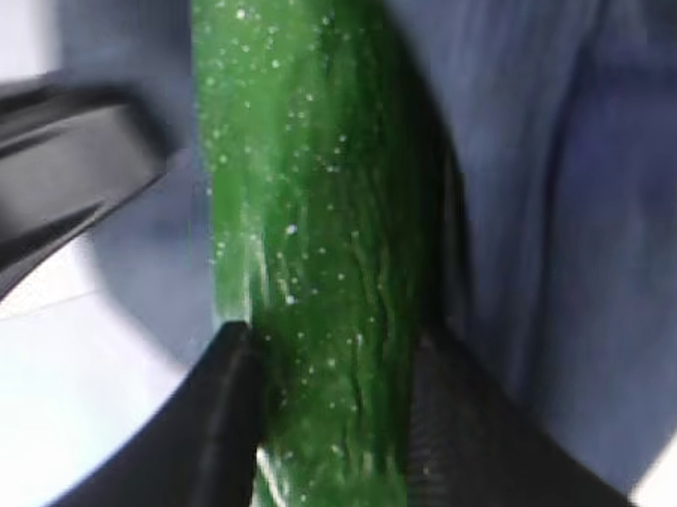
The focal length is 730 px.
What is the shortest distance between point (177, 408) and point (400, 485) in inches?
1.56

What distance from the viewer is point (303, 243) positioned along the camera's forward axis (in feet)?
0.359

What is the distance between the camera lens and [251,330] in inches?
4.41

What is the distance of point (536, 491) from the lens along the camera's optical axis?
74mm

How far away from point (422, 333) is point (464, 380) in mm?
15

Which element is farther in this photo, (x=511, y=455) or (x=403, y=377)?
(x=403, y=377)

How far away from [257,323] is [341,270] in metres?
0.015

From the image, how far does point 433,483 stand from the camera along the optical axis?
97 mm

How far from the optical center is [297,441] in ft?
0.357

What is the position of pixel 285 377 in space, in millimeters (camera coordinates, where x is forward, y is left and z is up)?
(110, 8, -18)

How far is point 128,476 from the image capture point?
77 millimetres

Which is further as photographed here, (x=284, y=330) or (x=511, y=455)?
(x=284, y=330)

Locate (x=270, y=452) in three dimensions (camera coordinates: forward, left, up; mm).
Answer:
(111, 10, -29)

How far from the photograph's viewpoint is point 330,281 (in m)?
0.109

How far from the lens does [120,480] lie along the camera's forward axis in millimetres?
76

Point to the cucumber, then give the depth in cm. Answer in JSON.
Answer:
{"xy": [312, 230], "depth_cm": 10.9}
